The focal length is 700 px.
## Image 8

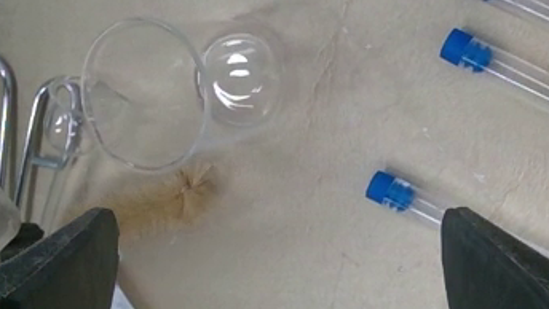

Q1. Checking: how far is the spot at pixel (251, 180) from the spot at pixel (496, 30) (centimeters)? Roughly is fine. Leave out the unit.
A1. 13

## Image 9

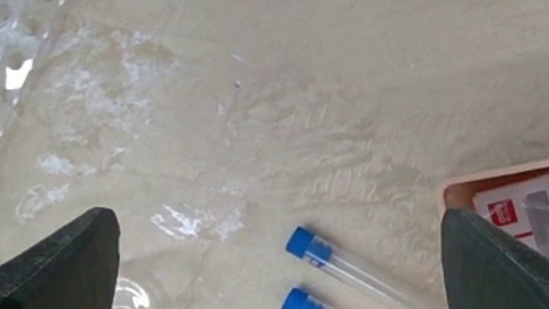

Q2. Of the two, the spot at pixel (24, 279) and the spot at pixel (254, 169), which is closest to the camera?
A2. spot at pixel (24, 279)

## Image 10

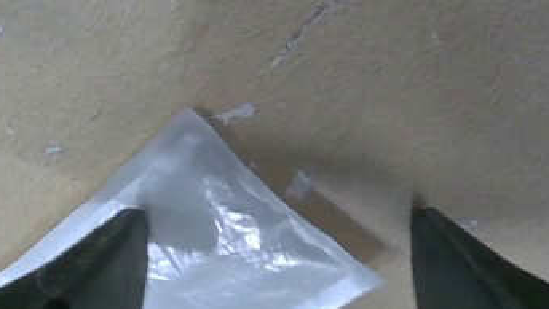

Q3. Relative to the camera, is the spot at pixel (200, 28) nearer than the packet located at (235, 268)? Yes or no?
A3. yes

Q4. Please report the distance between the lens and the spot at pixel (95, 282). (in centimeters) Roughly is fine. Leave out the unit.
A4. 11

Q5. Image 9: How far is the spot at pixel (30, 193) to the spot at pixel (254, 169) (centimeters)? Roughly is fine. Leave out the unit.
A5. 12

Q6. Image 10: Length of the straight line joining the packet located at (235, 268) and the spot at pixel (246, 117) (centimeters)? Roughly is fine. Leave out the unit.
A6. 4

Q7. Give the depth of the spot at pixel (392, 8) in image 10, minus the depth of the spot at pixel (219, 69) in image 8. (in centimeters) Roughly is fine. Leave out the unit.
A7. -19

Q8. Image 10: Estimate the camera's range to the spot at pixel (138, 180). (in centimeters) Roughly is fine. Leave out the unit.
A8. 15

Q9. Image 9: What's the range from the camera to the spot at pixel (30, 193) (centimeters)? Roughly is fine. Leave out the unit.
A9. 35

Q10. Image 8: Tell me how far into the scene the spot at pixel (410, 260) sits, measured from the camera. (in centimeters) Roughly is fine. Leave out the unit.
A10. 29

